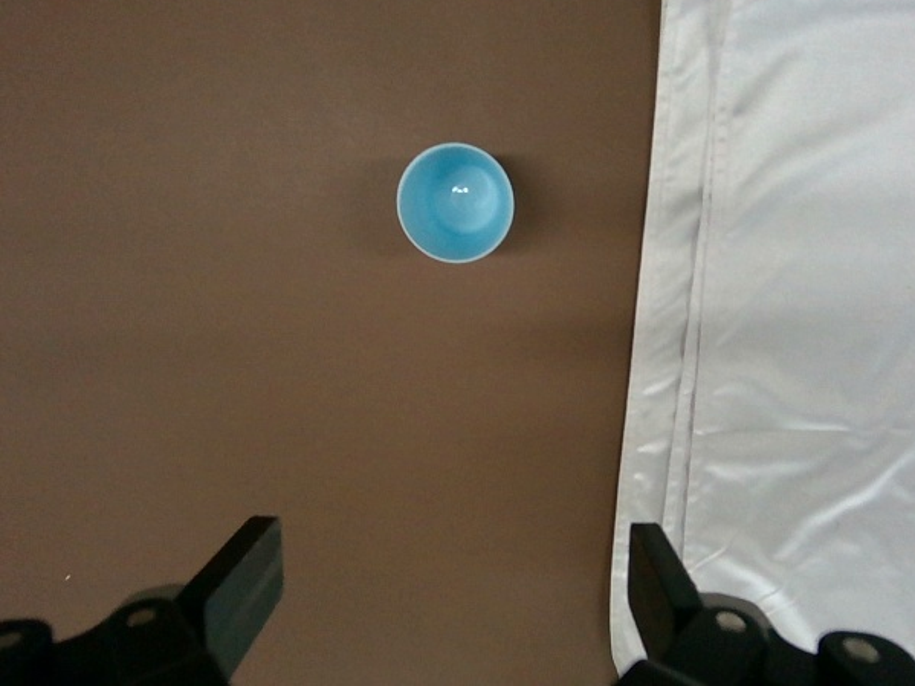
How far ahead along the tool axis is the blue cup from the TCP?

about 30.7 cm

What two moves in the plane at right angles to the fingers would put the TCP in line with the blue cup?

1.9 cm left, 12.7 cm up

